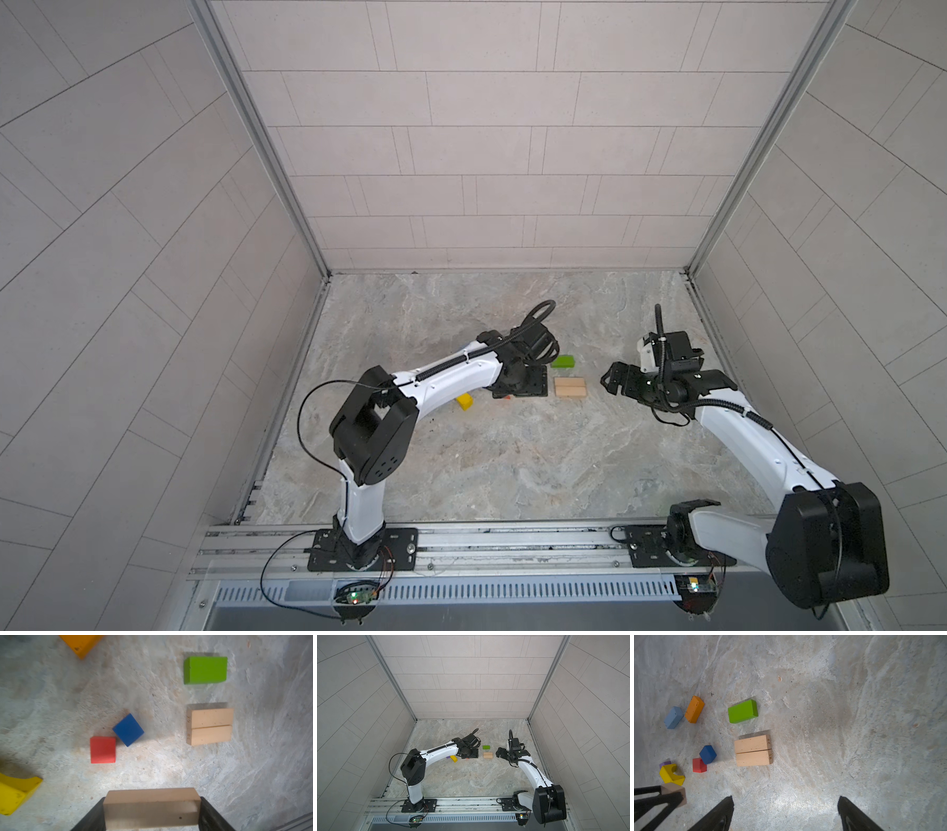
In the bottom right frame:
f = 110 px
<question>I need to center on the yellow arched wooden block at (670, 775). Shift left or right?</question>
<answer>left</answer>
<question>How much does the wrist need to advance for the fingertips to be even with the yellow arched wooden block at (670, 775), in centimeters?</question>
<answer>about 16.1 centimeters</answer>
